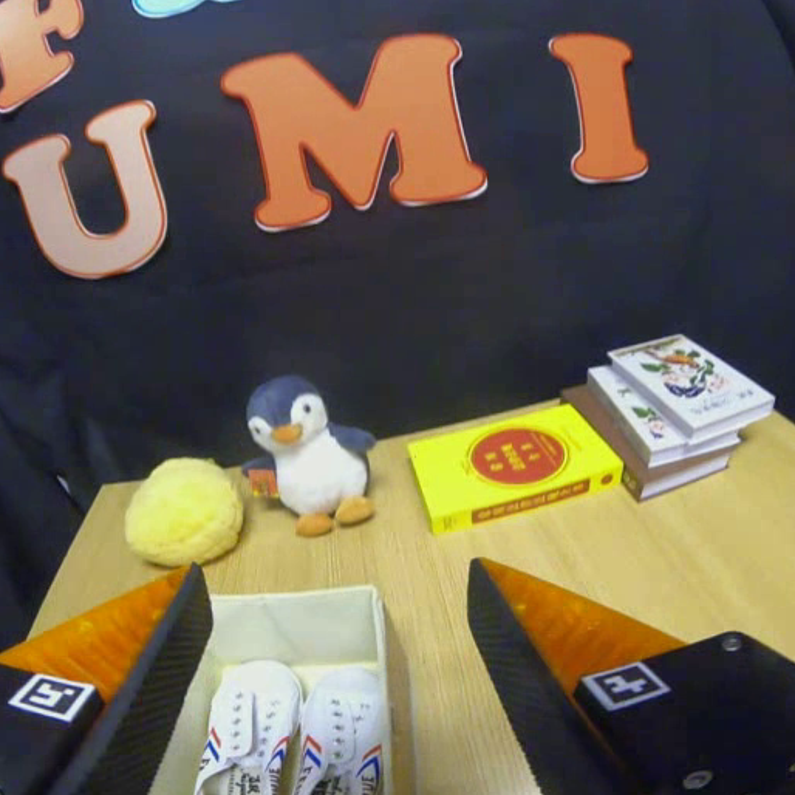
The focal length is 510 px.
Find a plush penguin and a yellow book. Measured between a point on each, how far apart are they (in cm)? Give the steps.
Plush penguin: pixel (313, 446), depth ≈ 61.3 cm
Yellow book: pixel (512, 467), depth ≈ 61.9 cm
Gap in the image plane ≈ 26.1 cm
Depth gap = 61.9 - 61.3 = 0.6 cm
Straight-line distance = √(gap in the image plane² + depth gap²) = √(26.1² + 0.6²) = 26.1 cm
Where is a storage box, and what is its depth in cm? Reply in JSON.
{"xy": [316, 625], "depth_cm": 36.6}
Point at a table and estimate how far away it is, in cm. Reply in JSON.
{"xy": [718, 548], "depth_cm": 43.0}
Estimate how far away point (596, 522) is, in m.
0.540
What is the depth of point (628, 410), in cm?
61.7
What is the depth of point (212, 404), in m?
0.899
